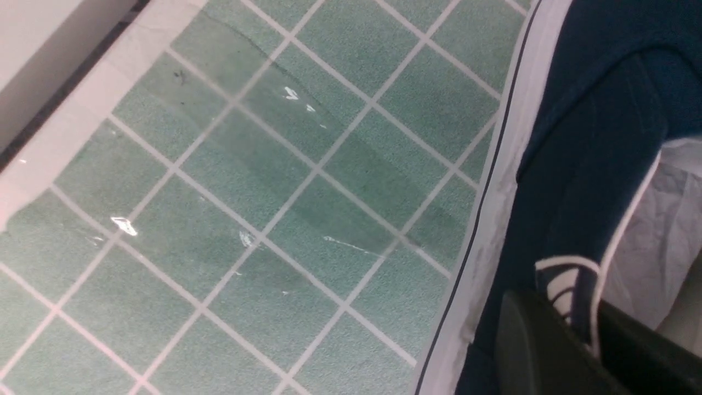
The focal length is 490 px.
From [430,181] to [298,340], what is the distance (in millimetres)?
93

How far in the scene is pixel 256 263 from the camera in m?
0.223

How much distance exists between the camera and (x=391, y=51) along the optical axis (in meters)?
0.235

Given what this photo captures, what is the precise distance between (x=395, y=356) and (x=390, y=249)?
0.154 ft

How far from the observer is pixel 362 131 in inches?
9.05

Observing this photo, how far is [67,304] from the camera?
0.220 m

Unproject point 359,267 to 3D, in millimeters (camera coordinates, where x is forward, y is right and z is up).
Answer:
(223, 2, -29)

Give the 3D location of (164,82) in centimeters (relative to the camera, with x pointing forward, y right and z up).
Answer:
(23.1, -8.8, 5.6)

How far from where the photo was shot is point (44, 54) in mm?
233

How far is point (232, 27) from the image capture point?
23.5cm

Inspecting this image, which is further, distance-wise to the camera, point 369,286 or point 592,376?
point 369,286

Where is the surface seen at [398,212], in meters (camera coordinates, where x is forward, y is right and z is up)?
(0.226, 0.020, -0.004)

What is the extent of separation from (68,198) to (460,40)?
19.5cm

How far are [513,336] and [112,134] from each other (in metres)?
0.200

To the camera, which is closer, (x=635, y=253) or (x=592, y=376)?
(x=592, y=376)

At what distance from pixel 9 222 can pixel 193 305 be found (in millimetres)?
92

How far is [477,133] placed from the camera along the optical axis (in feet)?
0.755

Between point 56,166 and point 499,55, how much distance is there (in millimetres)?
211

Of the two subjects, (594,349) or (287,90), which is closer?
(594,349)

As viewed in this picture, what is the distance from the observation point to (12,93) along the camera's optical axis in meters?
0.231

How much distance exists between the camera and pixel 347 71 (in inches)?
9.18
